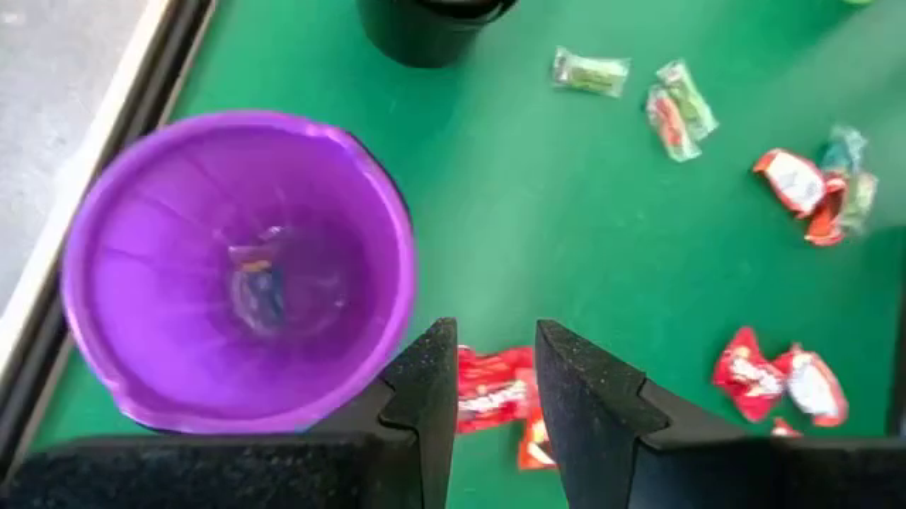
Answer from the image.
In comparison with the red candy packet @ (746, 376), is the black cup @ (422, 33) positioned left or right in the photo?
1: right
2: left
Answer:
2
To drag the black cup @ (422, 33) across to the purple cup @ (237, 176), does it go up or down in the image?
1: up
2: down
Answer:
2
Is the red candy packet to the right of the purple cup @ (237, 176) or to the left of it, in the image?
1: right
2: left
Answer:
1
